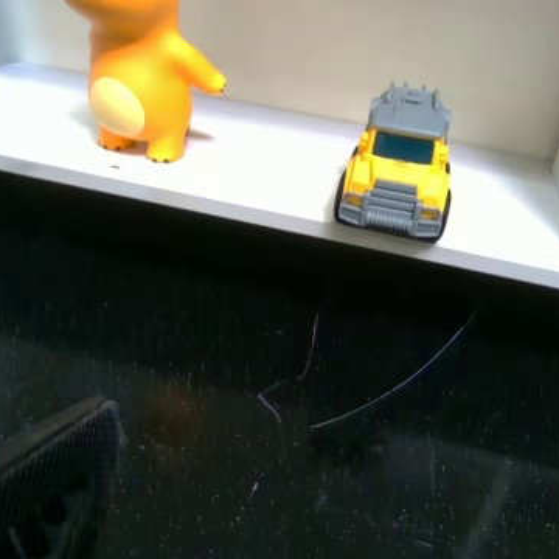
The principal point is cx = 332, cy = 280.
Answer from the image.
Provide the 3D position vector of the orange plush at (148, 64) in the camera's frame, axes x right, y up, z backward, in mm.

(-112, 132, -305)

Suppose the camera sits at the origin with axes x right, y up, z backward. Where, in mm, is the yellow toy truck?

(32, 45, -262)

